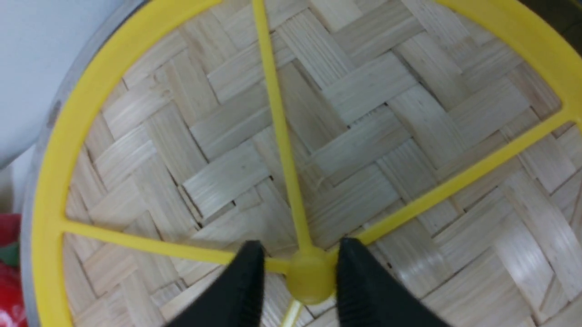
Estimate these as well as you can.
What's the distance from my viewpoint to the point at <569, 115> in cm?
I'd say 12.1 centimetres.

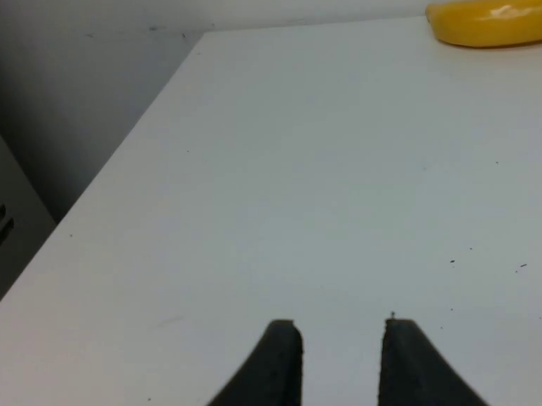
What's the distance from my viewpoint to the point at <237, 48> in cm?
I'd say 55.4 centimetres.

